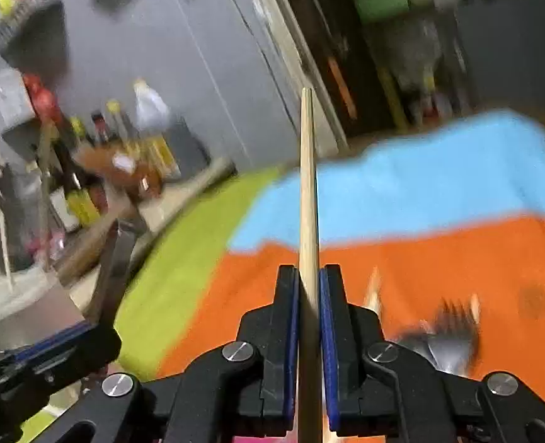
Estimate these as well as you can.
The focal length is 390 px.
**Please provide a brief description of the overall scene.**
A black gripper holds a slender, light-coloured stick upright in the centre of the view. Behind it is a surface with broad areas of orange, blue and green, on which a blurred fork can be seen. A pale container stands at the left, and the background is out of focus with various colourful items.

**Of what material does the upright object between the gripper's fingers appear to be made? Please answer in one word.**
Wood

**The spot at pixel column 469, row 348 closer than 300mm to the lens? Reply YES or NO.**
YES.

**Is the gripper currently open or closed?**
The gripper is closed around an object.

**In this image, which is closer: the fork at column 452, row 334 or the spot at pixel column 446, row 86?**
fork at column 452, row 334

